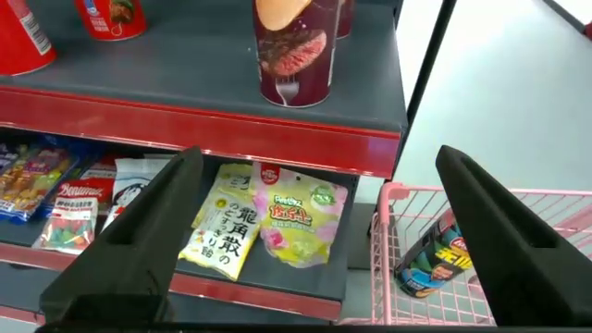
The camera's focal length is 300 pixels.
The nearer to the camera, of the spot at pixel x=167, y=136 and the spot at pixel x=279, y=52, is the spot at pixel x=279, y=52.
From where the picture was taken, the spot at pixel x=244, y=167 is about 75.4 cm away.
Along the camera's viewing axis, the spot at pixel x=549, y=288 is 6.8 cm out.
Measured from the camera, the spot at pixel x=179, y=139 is 26.8 cm away.
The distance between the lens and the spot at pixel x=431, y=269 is 42.3 cm.
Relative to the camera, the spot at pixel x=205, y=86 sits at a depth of 27.6 cm.
